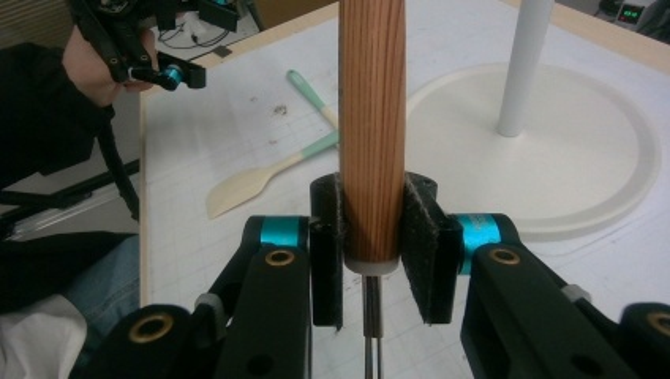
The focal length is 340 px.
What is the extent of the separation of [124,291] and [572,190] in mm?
430

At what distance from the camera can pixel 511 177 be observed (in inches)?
10.48

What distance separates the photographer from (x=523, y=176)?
0.867 feet

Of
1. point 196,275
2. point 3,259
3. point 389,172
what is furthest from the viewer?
point 3,259

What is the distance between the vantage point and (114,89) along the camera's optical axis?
13.83 inches

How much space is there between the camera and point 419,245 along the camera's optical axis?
8.6cm

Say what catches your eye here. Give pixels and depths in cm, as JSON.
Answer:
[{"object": "teal-handled cream spatula", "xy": [245, 185], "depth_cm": 33.5}]

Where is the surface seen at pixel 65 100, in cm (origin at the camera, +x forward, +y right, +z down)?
(33.9, -26.8, -8.8)

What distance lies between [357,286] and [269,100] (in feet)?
0.89

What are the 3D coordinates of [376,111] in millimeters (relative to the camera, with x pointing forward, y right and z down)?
(88, 11, -20)

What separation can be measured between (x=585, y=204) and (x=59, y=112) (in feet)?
1.54

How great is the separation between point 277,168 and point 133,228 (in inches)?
45.01

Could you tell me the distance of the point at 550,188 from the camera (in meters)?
0.25

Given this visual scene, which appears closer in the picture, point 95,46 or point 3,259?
point 95,46

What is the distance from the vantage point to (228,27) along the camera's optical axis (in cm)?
36.2

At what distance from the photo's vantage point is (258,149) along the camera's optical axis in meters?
0.37

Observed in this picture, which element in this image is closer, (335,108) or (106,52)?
(106,52)

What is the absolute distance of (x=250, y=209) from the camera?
1.042ft
